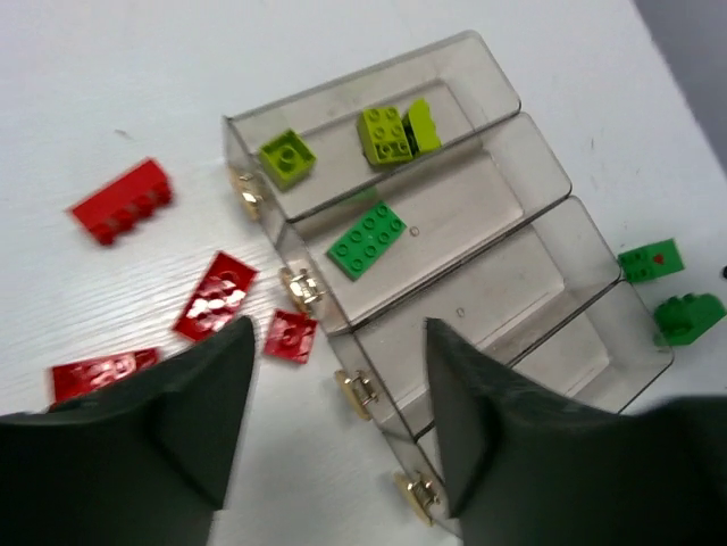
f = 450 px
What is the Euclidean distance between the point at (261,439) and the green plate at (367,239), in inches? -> 6.6 in
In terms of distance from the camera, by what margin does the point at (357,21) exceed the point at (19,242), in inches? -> 4.5 in
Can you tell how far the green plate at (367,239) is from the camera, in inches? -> 13.8 in
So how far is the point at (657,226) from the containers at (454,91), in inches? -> 10.1 in
